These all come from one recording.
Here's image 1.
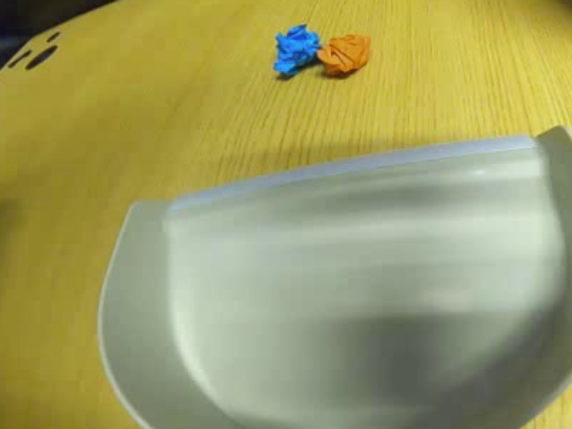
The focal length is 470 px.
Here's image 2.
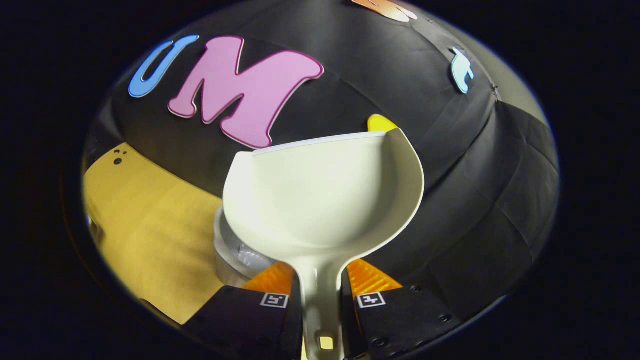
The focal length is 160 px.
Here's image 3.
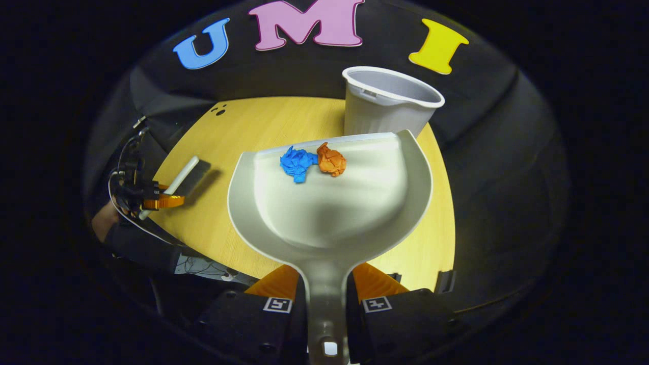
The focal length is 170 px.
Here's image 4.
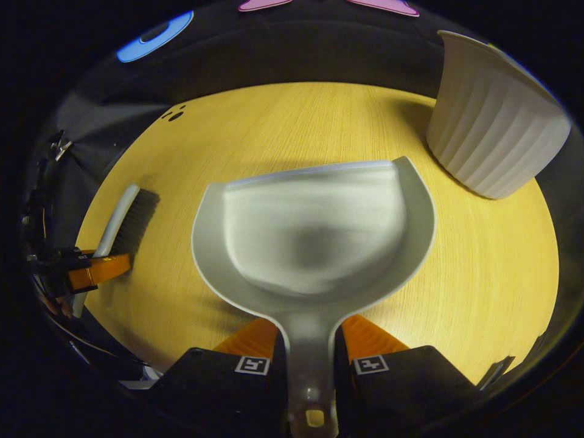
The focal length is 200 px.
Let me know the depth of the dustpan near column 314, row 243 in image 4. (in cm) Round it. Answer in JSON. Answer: {"result_cm": 15}
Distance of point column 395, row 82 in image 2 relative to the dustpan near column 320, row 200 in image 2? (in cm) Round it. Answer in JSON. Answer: {"result_cm": 36}
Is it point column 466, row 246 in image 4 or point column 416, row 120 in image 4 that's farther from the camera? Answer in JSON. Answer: {"result": "point column 416, row 120 in image 4"}
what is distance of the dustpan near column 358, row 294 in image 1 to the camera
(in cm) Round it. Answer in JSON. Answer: {"result_cm": 16}
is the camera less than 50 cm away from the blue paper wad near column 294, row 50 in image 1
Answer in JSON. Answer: {"result": true}
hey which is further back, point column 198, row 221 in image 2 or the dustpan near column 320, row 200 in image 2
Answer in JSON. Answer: {"result": "point column 198, row 221 in image 2"}
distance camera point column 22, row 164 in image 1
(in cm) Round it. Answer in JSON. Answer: {"result_cm": 32}
